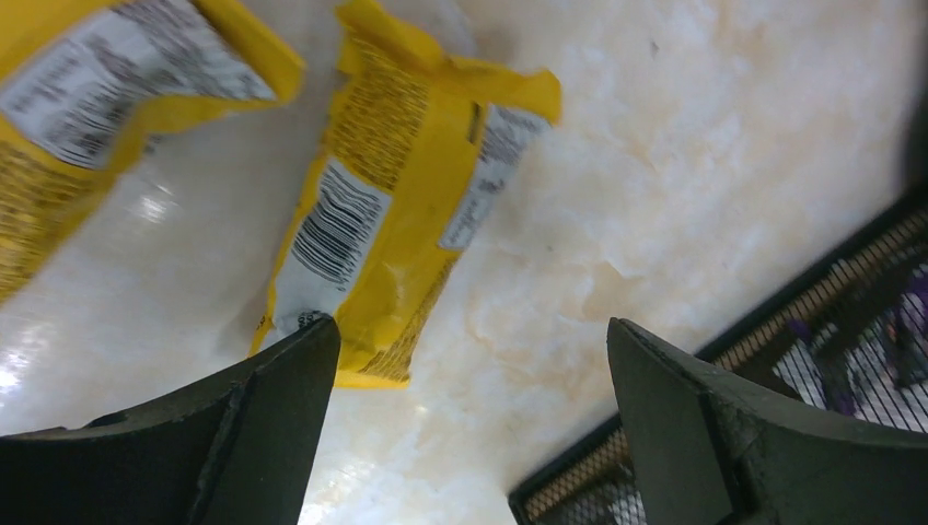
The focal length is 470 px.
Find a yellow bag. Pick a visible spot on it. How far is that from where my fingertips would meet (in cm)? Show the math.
Where the fingertips would meet: at (471, 324), depth ≈ 14.9 cm
Yellow bag: at (405, 185), depth ≈ 11.3 cm
Ahead = object depth - fingertip depth = 11.3 - 14.9 = -3.6 cm
Right of the fingertips ≈ -1.6 cm
Down from the fingertips ≈ -3.8 cm
Total distance = sqrt(ahead^2 + right^2 + down^2) = sqrt((-3.6)^2 + (-1.6)^2 + (-3.8)^2) = 5.5 cm
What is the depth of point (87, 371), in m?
0.141
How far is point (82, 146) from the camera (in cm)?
8.4
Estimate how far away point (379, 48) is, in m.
0.108
